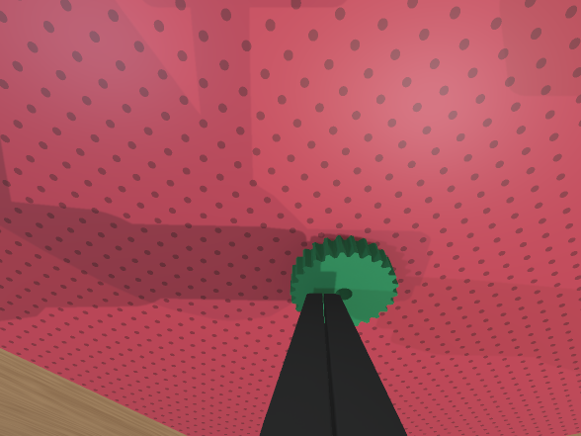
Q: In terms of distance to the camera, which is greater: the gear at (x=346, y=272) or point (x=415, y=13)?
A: gear at (x=346, y=272)
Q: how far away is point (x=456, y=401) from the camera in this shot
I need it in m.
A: 0.206
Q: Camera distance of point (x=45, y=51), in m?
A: 0.092
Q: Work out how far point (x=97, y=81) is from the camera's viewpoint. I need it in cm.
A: 9.6
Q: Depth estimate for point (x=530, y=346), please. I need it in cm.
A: 16.6
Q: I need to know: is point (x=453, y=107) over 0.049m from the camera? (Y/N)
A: Y
